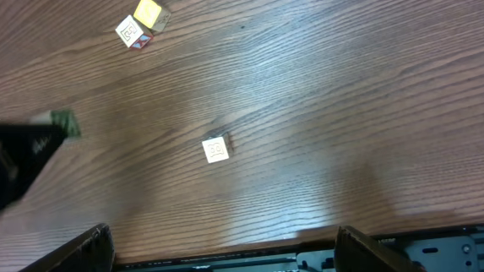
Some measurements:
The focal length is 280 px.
<question>For the hand to aim right at the block seen at (x=152, y=14), up or down according to its camera?</question>
<answer>up</answer>
<question>Can you confirm the block seen at (x=152, y=14) lies to the right of the end effector?</question>
<answer>No</answer>
<question>Teleop check — nudging the hand 6 in forward, would it still be short of the block seen at (x=152, y=14)?</question>
<answer>Yes</answer>
